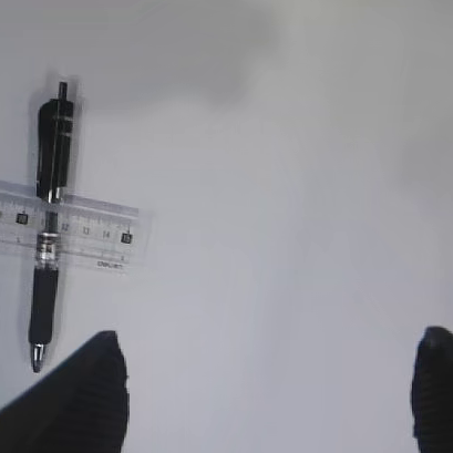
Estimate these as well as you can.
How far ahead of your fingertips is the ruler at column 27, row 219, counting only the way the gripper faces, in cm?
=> 15.3 centimetres
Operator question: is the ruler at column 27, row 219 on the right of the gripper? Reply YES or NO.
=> NO
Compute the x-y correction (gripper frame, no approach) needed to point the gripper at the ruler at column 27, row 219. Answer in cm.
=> left 11.7 centimetres and down 3.4 centimetres
